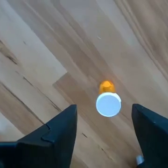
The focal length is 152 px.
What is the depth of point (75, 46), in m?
0.20
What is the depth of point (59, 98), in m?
0.23
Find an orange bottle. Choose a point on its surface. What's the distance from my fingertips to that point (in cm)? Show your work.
Where the fingertips would meet: pixel (107, 110), depth ~ 10.9 cm
Orange bottle: pixel (108, 100), depth ~ 15.6 cm
Ahead = object depth - fingertip depth = 15.6 - 10.9 = 4.7 cm
Right of the fingertips ~ 0.6 cm
Down from the fingertips ~ -0.2 cm
Straight-line distance = sqrt(ahead**2 + right**2 + down**2) = sqrt(4.7**2 + 0.6**2 + (-0.2)**2) = 4.7 cm
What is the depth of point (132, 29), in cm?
19.1
